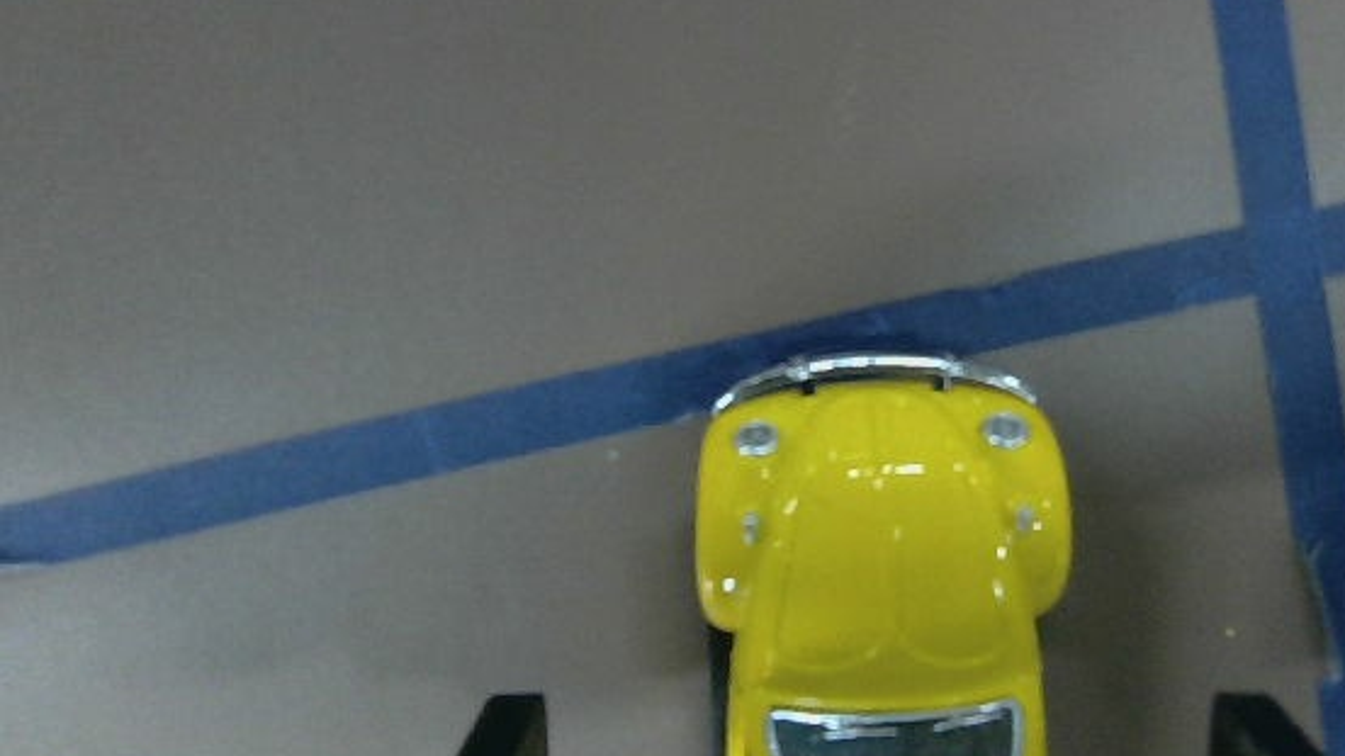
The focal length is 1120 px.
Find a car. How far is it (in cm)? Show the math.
Location: (884, 497)
Endpoints: (713, 625), (1034, 625)
Apparent size = 1034 - 713 = 321 px
True size ≈ 4.0 cm
Depth = focal length · true size / apparent size = 1120 · 4.0 / 321 = 14.0 cm
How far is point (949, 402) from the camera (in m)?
0.142
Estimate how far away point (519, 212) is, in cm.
15.9
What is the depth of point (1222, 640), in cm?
17.1
